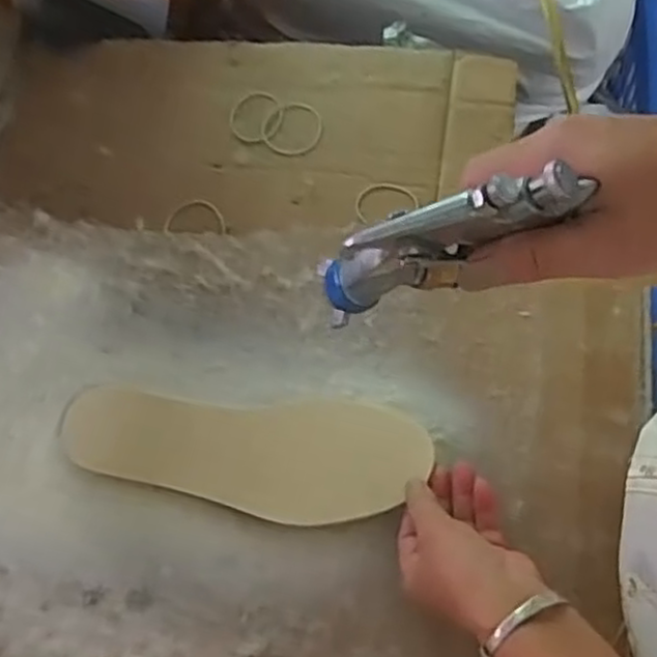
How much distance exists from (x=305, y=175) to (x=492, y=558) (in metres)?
0.36

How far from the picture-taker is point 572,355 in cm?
55.5

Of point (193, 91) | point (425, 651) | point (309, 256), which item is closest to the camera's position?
point (425, 651)

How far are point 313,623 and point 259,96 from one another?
0.44 metres

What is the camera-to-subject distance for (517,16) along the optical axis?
0.74 metres

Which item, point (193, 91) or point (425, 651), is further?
point (193, 91)

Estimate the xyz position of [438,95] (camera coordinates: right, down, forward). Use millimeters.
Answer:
(99, -203, 654)

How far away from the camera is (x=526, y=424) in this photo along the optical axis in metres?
0.54

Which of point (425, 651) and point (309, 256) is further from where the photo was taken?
point (309, 256)

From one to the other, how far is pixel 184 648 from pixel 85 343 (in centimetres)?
24.0

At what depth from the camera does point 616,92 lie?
106.2 centimetres

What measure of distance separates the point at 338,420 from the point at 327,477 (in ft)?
0.14

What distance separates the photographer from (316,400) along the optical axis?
570 millimetres

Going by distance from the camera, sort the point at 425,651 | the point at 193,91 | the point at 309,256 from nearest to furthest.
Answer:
the point at 425,651
the point at 309,256
the point at 193,91

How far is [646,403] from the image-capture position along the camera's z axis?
21.11 inches

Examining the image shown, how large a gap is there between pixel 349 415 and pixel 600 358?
19.6 centimetres

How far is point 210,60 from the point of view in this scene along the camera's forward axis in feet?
2.33

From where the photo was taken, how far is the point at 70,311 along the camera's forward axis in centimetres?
62.3

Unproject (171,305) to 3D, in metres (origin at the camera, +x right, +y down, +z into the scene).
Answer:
(-0.119, -0.017, 0.614)

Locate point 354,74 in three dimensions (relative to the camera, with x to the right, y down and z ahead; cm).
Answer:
(2.7, -22.5, 67.5)

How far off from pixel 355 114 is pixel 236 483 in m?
0.33

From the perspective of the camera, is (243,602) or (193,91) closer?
(243,602)

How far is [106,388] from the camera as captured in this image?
0.59 m
